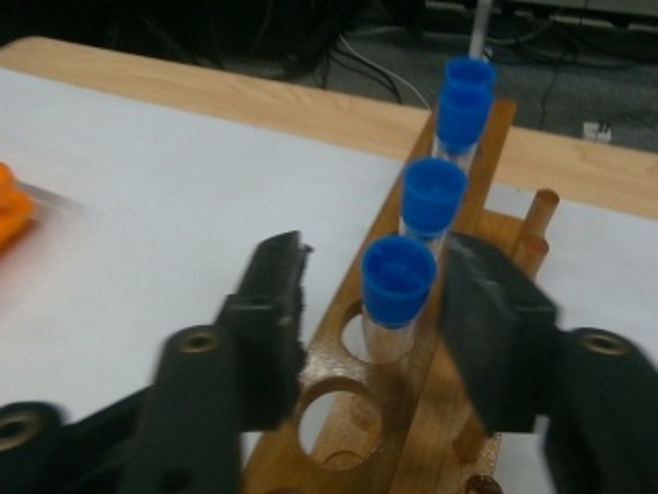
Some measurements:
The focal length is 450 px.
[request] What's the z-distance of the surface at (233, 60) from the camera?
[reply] 1.518 meters
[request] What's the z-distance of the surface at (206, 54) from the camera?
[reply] 1.469 meters
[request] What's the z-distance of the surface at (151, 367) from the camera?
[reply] 0.223 meters
